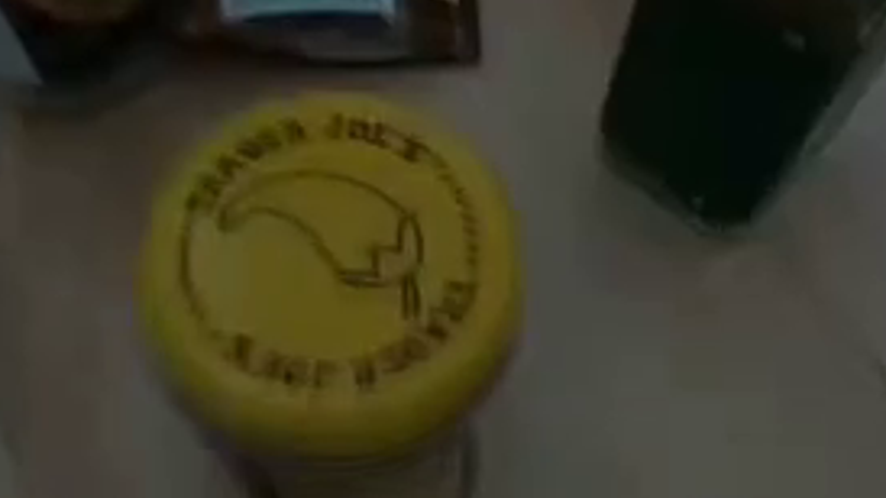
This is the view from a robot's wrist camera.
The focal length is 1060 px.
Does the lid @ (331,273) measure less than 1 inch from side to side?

no

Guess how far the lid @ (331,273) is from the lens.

about 5.0 inches

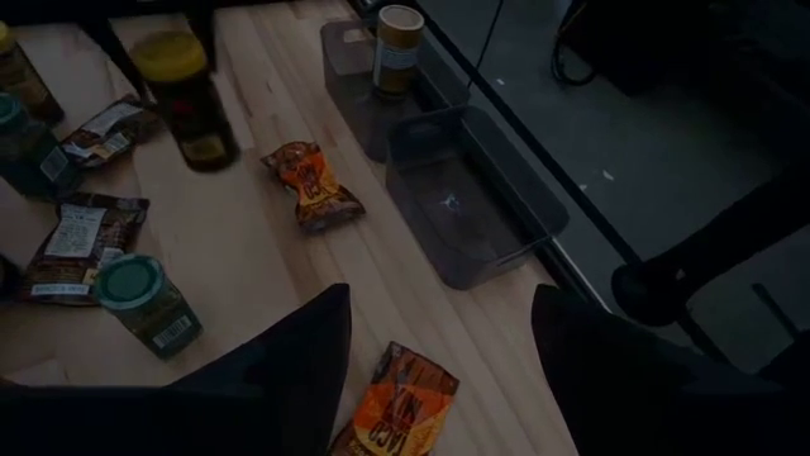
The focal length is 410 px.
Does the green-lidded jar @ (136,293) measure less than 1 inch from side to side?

no

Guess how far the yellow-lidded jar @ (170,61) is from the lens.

about 11.1 inches

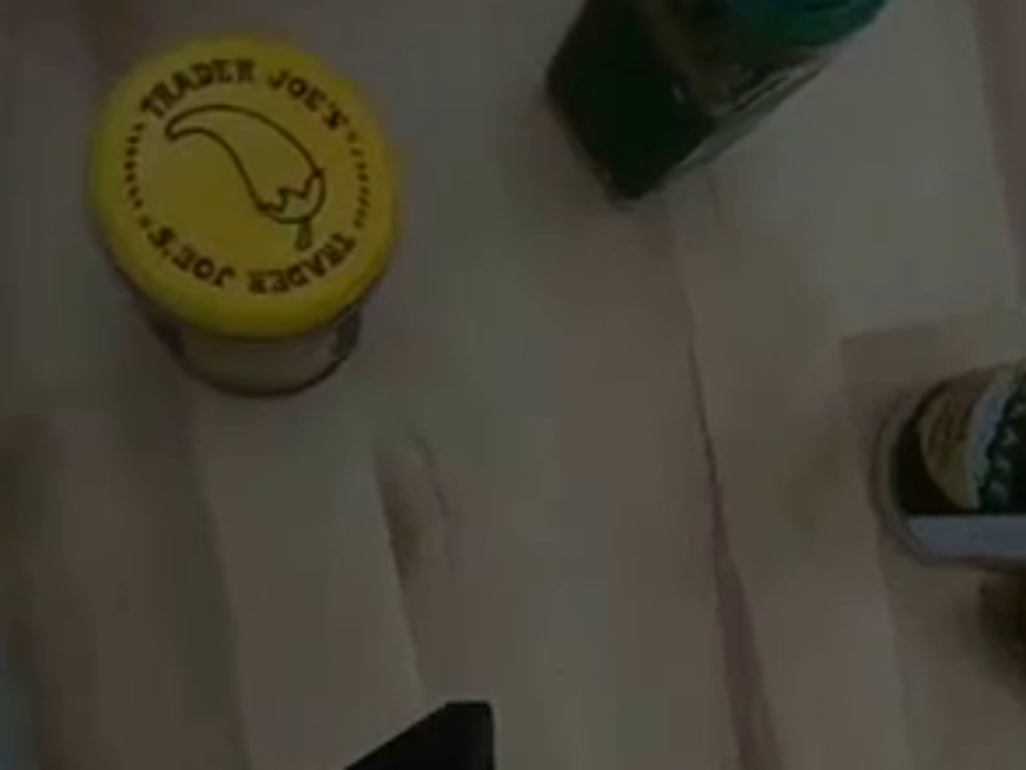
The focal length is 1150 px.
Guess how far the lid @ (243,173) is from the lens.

about 7.1 inches

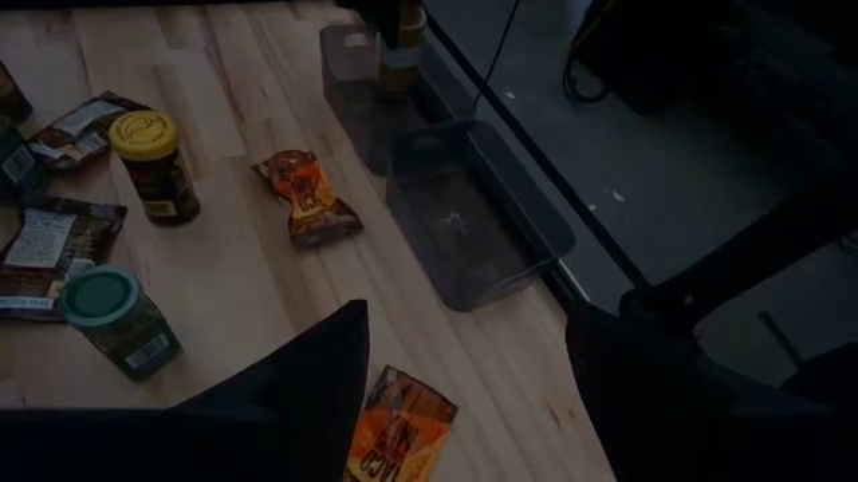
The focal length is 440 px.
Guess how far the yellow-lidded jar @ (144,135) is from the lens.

about 13.9 inches

